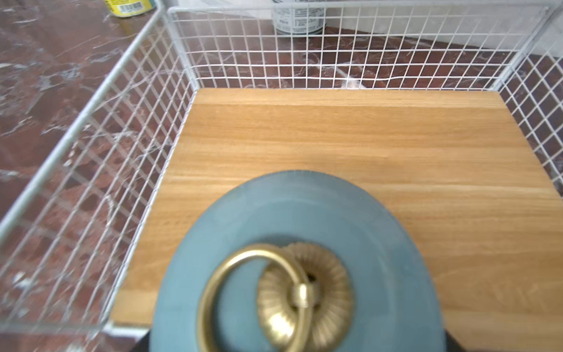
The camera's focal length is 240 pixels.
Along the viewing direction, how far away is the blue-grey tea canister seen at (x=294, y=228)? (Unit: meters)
0.065m.

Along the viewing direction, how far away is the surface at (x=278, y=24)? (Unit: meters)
0.292m.

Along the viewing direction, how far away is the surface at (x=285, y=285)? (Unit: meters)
0.054m.

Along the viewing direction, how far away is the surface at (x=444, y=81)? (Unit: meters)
0.239m.

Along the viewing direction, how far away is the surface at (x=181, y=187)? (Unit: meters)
0.186m.

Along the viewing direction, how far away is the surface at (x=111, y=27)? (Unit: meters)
0.338m.

